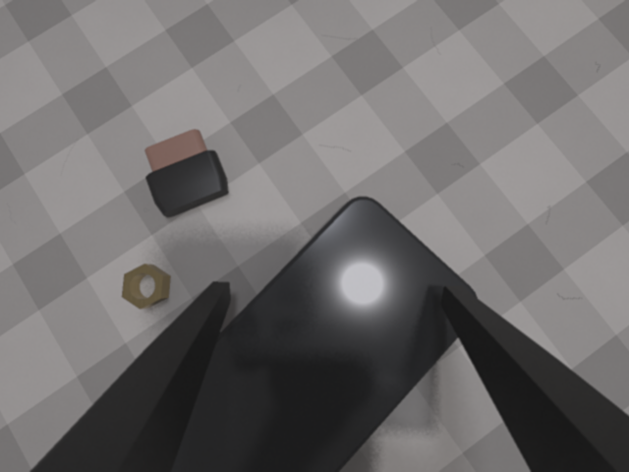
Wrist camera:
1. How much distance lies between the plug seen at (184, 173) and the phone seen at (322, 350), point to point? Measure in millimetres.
92 mm
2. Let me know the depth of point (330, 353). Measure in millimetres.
133 mm
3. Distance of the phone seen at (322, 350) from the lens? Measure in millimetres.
133 mm
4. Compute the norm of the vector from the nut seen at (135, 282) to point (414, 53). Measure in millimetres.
162 mm
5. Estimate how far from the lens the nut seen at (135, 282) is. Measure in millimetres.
138 mm
